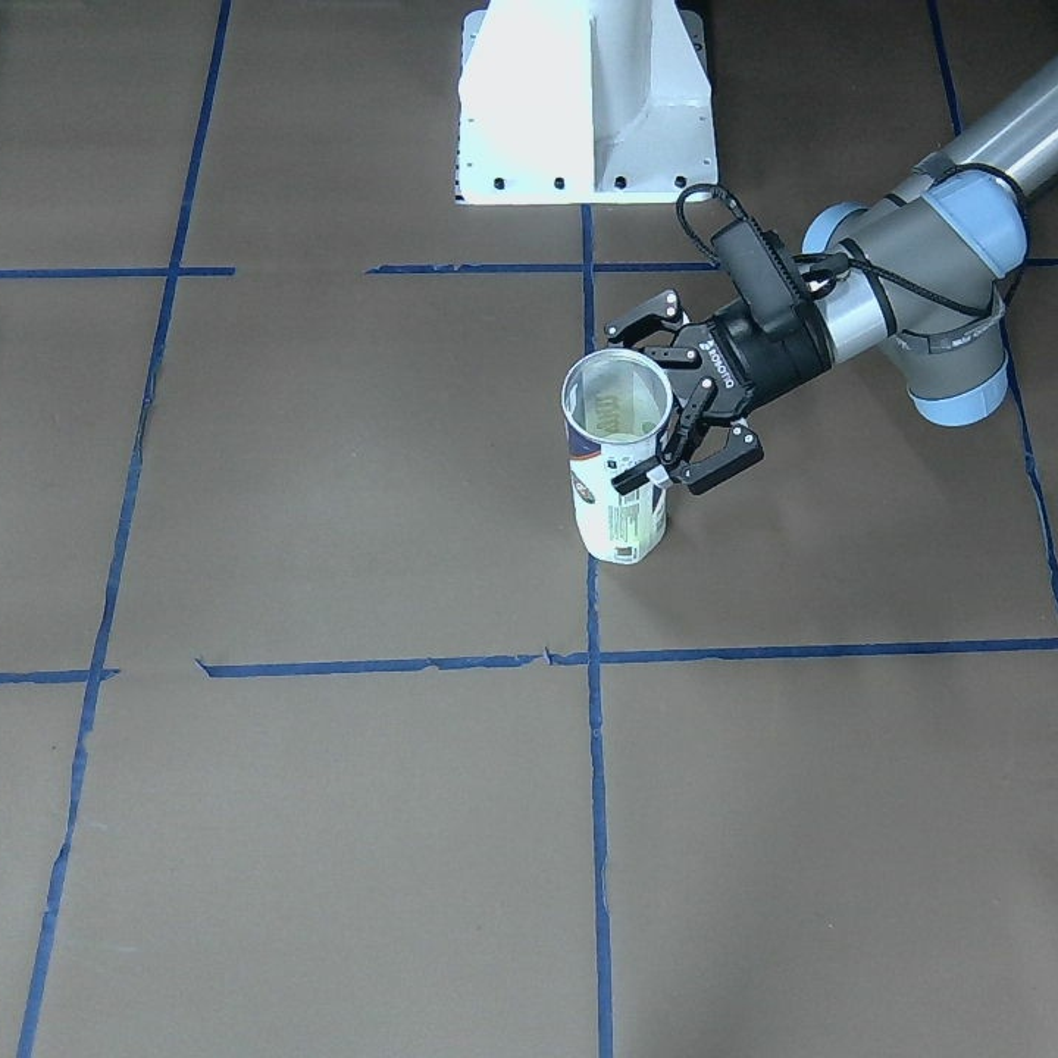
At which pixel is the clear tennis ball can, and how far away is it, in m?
(617, 403), 0.762 m
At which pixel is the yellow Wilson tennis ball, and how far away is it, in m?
(610, 410), 0.765 m
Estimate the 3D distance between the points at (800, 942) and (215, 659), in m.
0.51
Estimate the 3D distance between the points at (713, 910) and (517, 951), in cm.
14.7
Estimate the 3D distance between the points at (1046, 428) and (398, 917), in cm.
70.0
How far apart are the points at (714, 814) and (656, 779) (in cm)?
5.3
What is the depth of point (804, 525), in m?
0.89
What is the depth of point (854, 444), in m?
0.93
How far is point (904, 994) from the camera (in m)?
0.74
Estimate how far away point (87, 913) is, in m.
0.74
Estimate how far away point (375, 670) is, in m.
0.82
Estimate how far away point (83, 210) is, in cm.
99.6
